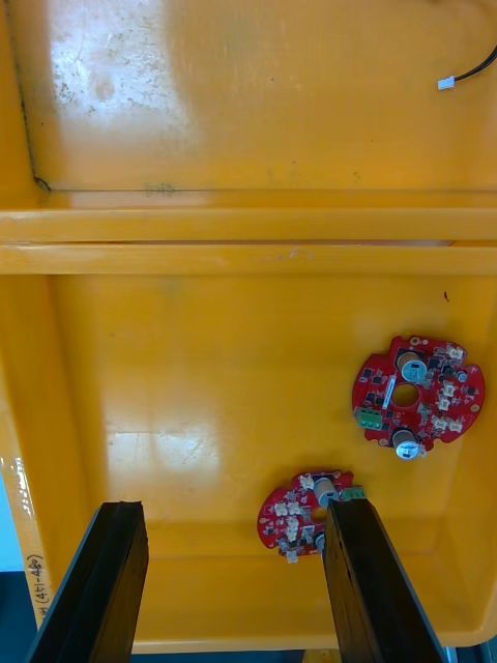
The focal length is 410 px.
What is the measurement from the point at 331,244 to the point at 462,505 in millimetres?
262

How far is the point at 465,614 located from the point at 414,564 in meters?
0.048

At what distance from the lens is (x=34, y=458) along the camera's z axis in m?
0.253

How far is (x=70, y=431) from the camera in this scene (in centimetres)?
30.1

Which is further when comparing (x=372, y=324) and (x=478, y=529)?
(x=478, y=529)

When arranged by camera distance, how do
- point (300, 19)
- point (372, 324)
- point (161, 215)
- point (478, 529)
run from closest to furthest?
1. point (161, 215)
2. point (300, 19)
3. point (372, 324)
4. point (478, 529)

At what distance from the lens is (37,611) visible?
286 millimetres

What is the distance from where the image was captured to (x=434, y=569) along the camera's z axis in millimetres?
350

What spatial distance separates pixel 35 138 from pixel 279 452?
0.891 ft

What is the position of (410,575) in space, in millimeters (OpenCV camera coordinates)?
(149, 220, 348)

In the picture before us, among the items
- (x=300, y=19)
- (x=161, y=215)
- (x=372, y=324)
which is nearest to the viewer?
(x=161, y=215)

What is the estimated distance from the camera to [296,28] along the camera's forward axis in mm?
219

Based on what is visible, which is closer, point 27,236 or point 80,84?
point 27,236

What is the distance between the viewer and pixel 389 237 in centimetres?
19.7

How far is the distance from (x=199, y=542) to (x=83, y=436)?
0.141m

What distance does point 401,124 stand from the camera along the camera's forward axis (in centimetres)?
23.8

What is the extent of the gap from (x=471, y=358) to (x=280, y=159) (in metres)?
0.198

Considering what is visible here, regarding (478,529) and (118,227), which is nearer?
(118,227)

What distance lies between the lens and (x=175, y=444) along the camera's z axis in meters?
0.315

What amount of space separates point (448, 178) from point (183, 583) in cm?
36.7

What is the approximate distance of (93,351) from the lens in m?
0.285

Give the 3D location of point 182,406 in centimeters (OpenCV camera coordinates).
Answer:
(-4.2, 6.3, 30.3)

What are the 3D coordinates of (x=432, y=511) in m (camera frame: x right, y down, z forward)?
(0.166, 0.163, 0.346)
